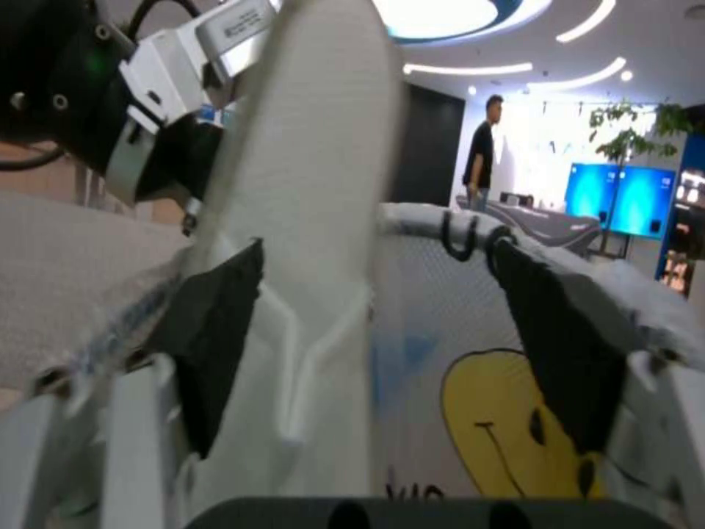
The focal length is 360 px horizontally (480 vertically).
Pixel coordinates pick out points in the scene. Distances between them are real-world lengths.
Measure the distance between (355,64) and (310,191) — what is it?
5.3 cm

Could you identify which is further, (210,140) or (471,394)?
(471,394)

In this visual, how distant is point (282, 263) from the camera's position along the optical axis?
164 mm

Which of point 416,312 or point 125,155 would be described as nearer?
point 125,155

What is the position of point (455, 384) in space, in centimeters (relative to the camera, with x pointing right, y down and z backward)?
(6.9, 6.1, -24.1)

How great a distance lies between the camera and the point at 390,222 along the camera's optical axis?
0.23 meters

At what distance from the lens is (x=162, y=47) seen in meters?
0.16

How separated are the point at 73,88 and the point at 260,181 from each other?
7.7 cm

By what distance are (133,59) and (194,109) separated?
0.089 feet

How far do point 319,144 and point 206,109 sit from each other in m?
0.05

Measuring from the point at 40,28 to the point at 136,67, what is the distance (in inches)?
1.24

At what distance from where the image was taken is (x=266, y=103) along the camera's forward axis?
0.16 meters

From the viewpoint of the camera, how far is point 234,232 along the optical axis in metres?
0.15

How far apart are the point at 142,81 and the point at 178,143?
2.3 centimetres

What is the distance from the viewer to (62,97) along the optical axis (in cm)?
14.2

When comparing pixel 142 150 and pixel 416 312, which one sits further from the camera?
pixel 416 312

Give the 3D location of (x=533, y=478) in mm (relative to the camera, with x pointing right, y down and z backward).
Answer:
(115, 102, -226)

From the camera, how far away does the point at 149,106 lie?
0.491 ft

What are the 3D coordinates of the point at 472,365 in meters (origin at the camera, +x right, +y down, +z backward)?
(0.078, 0.050, -0.234)

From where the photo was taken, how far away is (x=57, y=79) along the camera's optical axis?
0.458ft

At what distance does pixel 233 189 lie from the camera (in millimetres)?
152
